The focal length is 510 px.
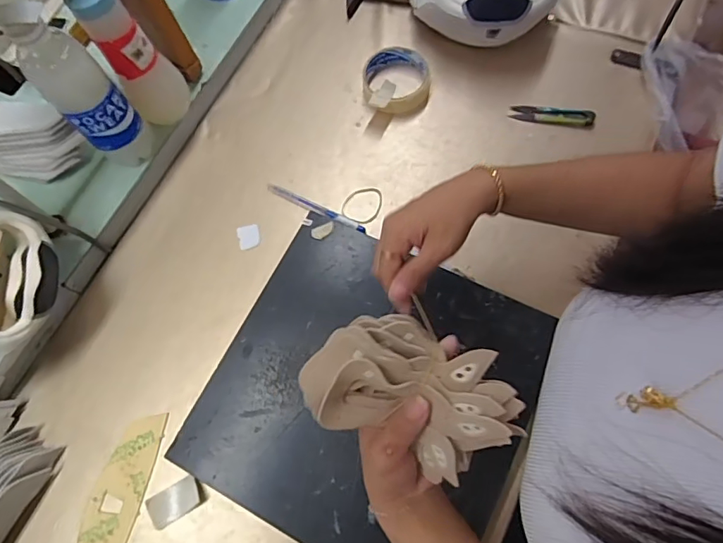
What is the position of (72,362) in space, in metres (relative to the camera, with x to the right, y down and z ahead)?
(-0.327, 0.103, 0.573)

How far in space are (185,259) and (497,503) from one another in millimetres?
428

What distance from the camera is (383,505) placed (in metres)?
0.38

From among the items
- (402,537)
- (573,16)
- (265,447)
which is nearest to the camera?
(402,537)

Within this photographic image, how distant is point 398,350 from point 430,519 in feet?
0.49

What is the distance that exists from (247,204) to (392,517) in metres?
0.40

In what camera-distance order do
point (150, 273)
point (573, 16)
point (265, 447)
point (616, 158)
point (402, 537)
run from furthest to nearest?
point (573, 16) → point (150, 273) → point (265, 447) → point (616, 158) → point (402, 537)

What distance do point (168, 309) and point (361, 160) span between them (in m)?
0.29

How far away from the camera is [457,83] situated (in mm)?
648

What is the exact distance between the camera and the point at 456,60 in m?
0.66

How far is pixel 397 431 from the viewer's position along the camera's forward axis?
1.119 ft

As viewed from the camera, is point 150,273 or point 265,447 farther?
point 150,273

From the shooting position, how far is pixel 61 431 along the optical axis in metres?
0.55

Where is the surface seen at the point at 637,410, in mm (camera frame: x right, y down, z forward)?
(148, 75, 271)

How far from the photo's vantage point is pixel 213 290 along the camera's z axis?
1.914 feet

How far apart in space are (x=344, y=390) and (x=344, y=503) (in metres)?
0.19

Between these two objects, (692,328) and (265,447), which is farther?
(265,447)

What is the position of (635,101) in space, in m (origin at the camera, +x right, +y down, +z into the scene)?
(0.326, -0.203, 0.602)

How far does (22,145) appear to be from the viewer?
1.970 ft

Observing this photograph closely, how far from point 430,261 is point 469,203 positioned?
58 millimetres

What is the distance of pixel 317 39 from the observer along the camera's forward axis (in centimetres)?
69.2

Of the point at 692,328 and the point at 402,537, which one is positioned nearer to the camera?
the point at 692,328

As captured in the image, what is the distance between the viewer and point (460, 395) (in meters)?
0.33
